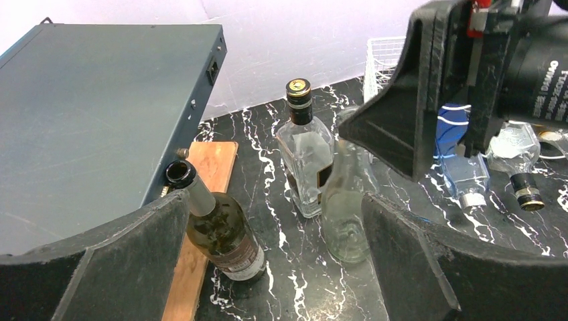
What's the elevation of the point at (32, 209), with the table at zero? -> approximately 0.310 m
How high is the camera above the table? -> approximately 0.494 m
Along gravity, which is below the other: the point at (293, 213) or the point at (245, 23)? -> the point at (293, 213)
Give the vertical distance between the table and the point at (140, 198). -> approximately 0.302 m
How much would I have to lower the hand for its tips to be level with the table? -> approximately 0.364 m
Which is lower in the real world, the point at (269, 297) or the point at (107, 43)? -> the point at (269, 297)
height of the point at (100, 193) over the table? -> approximately 0.305 m
